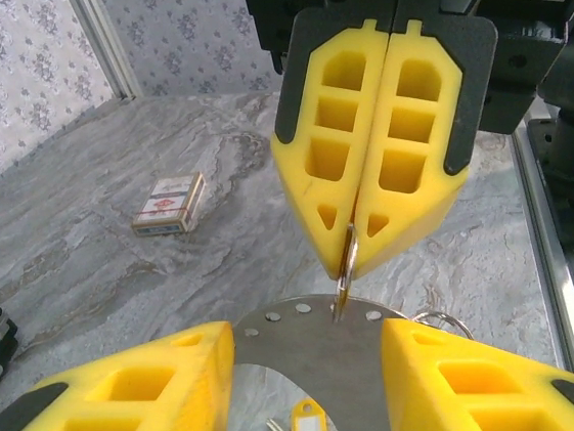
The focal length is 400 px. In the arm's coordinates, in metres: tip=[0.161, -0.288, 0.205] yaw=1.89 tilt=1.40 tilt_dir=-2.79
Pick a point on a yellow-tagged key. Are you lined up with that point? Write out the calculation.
Yellow-tagged key: pixel (304, 419)
Going straight down, the gripper lands: below the image
Gap right in the image ≈ -0.033 m
Gap up in the image ≈ 0.070 m
Image right, in the arm's axes = (cos(yaw), sin(yaw)) = (cos(1.89), sin(1.89)) = (-0.314, 0.949)
Image up, in the arm's axes = (-sin(yaw), cos(yaw)) = (-0.949, -0.314)
Move = gap right · image right + gap up · image up = -0.033 · (-0.314, 0.949) + 0.070 · (-0.949, -0.314) = (-0.056, -0.053) m
Target = tip + move = (0.161, -0.288) + (-0.056, -0.053) = (0.105, -0.341) m
Length of the move = √((-0.056)² + (-0.053)²) = 0.077 m
Lined up (within 0.02 m)? 0.077 ≥ 0.02, so no
